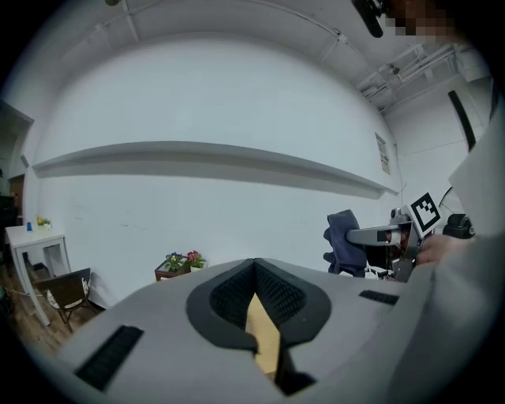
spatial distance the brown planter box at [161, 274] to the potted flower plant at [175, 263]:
9.0 centimetres
